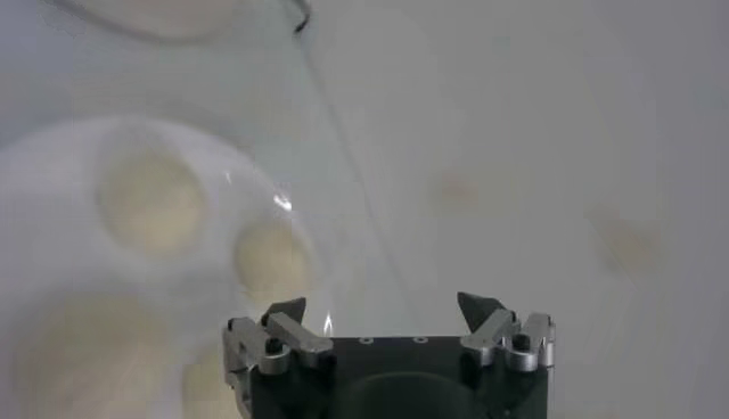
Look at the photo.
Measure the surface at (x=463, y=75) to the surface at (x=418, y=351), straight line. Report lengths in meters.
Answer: Approximately 0.478 m.
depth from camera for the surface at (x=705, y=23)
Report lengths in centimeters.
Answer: It's roughly 41.8 cm from the lens.
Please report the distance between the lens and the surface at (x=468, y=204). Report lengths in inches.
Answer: 22.0 in, roughly.
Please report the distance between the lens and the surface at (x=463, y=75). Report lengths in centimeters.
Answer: Approximately 54.1 cm.
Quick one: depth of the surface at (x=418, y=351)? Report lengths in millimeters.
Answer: Roughly 156 mm.
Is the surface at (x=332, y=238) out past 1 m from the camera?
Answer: no
